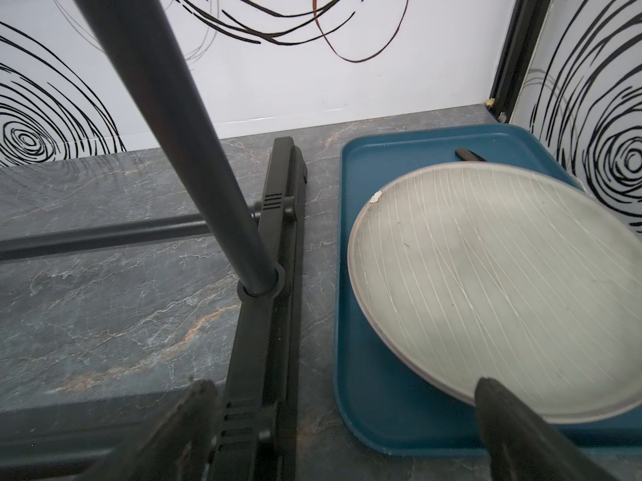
Gripper direction (vertical, image) to get away from the blue tray at (399, 415): up.
Moving the blue tray at (399, 415) over to the grey plate at (508, 284) requires a horizontal shift in the frame to the right.
Toward the blue tray at (399, 415), the grey plate at (508, 284) must move in the image in this vertical direction: down.
